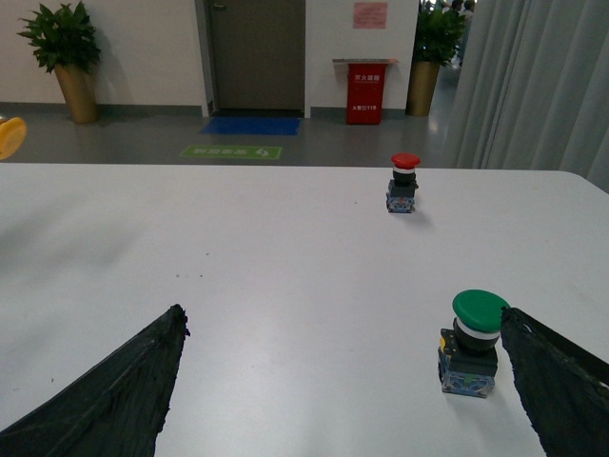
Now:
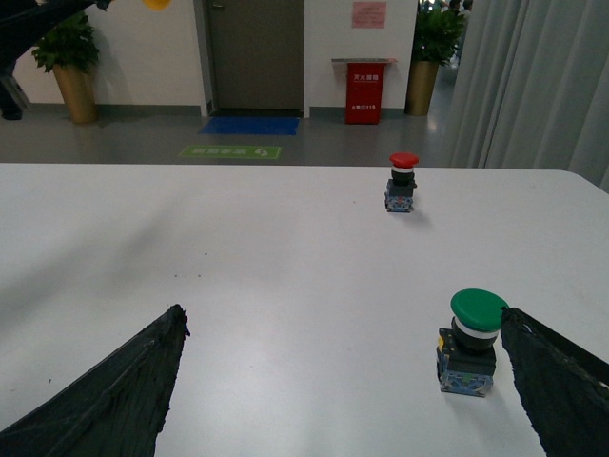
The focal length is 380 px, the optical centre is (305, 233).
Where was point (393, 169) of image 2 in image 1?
[394, 170]
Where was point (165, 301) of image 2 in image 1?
[165, 301]
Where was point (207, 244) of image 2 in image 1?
[209, 244]
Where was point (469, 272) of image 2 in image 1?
[470, 273]
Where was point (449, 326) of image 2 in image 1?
[451, 326]
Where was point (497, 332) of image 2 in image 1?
[498, 333]
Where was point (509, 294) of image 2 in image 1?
[511, 295]
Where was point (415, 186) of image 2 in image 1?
[416, 186]
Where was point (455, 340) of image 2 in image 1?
[456, 341]
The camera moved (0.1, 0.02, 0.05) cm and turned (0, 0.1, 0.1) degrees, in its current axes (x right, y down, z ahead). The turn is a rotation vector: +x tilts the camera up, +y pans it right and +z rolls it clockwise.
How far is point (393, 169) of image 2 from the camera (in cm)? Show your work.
In image 1: (394, 170)
Lens distortion: small
With the camera's turn undone = (394, 170) rotated by (0, -0.1, -0.1) degrees = (393, 170)
Parallax in y = 170 − 169 = 1 px, too small to triangulate
Depth ≈ 49.2 cm
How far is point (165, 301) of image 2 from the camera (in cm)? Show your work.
In image 1: (165, 301)
Lens distortion: small
With the camera's turn undone = (165, 301) rotated by (0, -0.1, -0.1) degrees = (164, 301)
Parallax in x = 164 − 165 = -1 px, too small to triangulate
Depth ≈ 36.5 cm
